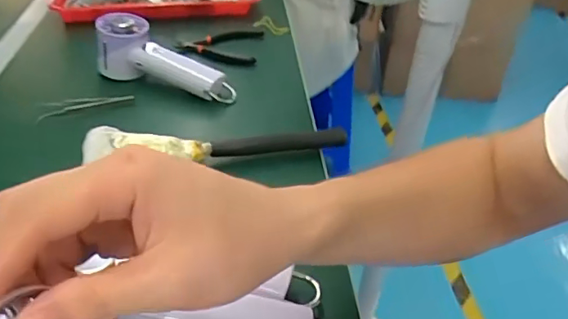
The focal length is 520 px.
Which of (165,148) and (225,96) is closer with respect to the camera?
(165,148)

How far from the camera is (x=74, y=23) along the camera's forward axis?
30.32 inches

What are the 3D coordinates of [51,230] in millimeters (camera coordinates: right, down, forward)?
(-84, 25, 173)

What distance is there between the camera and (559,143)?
0.322 meters

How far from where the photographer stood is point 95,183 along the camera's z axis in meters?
0.176

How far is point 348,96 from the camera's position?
1.679 metres

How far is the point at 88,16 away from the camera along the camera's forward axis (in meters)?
0.773

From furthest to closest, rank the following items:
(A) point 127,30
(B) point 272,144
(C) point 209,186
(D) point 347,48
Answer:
1. (D) point 347,48
2. (A) point 127,30
3. (B) point 272,144
4. (C) point 209,186

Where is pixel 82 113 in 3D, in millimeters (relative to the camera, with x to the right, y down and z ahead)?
(-229, -54, 566)

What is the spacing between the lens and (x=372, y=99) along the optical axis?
97.89 inches

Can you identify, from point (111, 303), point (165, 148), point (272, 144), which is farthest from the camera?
point (272, 144)

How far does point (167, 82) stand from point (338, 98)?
1094 mm

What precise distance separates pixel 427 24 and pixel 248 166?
30.5 cm

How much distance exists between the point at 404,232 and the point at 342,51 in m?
1.279

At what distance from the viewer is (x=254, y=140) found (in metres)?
0.511

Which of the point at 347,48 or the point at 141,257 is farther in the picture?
the point at 347,48

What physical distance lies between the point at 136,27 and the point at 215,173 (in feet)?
1.528

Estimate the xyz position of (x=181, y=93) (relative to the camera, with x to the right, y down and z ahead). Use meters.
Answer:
(-0.128, -0.082, 0.639)

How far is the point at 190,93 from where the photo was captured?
638 millimetres

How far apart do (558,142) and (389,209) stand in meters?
0.104

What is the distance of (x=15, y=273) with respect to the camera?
0.167m

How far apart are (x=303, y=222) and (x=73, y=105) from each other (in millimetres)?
421

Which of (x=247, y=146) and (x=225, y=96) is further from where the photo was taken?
(x=225, y=96)
